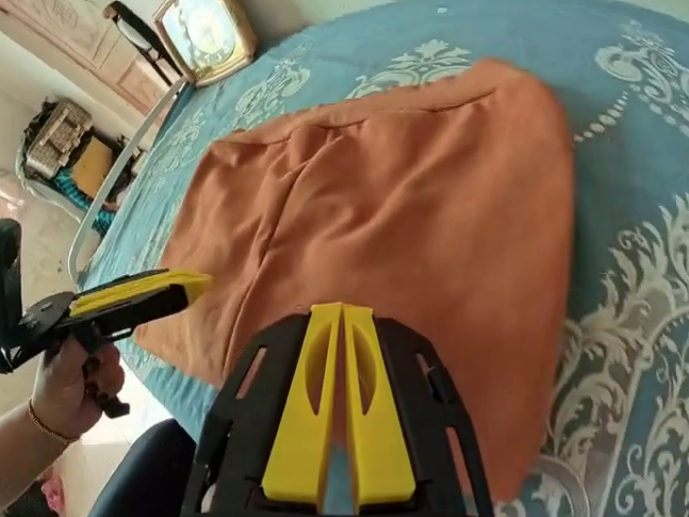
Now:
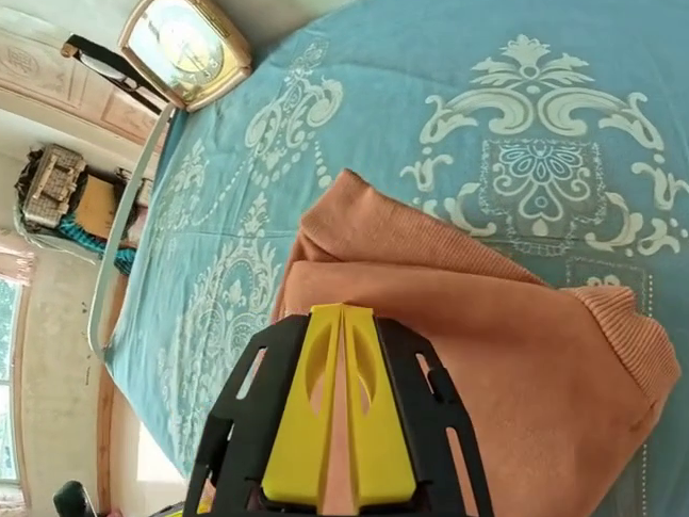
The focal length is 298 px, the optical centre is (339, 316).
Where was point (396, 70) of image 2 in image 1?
[346, 63]
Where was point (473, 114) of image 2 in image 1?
[381, 85]
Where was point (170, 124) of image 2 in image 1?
[177, 97]
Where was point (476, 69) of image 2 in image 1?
[394, 60]
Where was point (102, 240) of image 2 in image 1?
[90, 199]
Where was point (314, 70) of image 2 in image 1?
[296, 62]
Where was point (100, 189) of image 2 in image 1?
[100, 151]
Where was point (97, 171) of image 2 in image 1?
[101, 133]
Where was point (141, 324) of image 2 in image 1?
[119, 245]
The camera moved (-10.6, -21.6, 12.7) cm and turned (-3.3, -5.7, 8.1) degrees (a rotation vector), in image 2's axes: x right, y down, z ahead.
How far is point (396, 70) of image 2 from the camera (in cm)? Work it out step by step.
Match in image 1: (346, 63)
Lens distortion: too large to triangulate
Depth by eye ≈ 37.5 cm
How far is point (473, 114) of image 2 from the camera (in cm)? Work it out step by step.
Match in image 1: (381, 85)
Lens distortion: too large to triangulate
Depth by eye ≈ 29.6 cm
